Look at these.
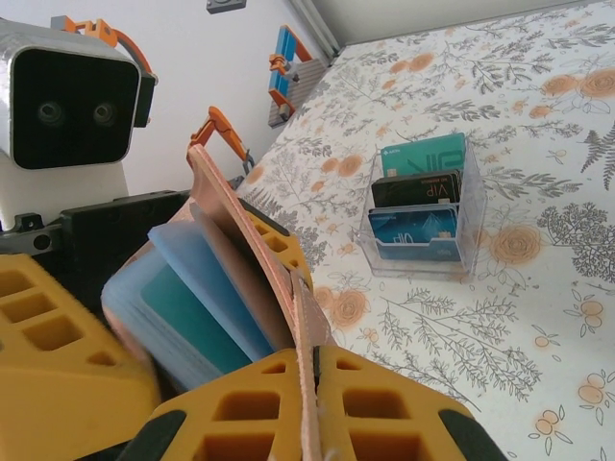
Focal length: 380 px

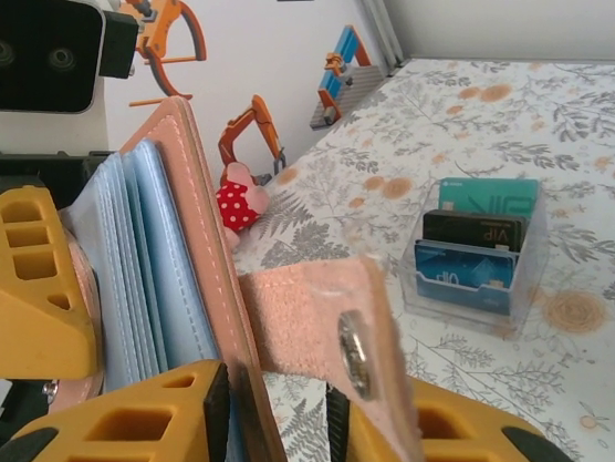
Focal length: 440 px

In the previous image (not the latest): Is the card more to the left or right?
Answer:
Right
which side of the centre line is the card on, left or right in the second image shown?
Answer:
Right
